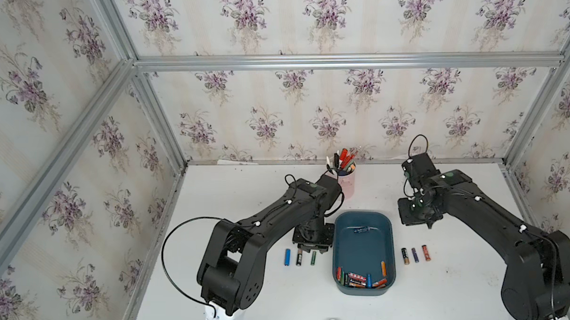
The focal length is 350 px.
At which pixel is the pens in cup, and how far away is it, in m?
(343, 164), 1.086 m
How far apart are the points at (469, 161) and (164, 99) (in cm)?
106.3
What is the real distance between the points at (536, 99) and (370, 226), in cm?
65.3
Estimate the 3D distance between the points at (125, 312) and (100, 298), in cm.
10.0
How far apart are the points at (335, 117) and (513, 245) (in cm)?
76.0
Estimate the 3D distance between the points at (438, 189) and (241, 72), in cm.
68.6
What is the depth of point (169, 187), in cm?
120.7
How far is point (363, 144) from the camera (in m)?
1.228
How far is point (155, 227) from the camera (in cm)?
110.8
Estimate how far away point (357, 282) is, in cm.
92.9
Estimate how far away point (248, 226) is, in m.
0.577
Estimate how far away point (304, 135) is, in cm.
119.0
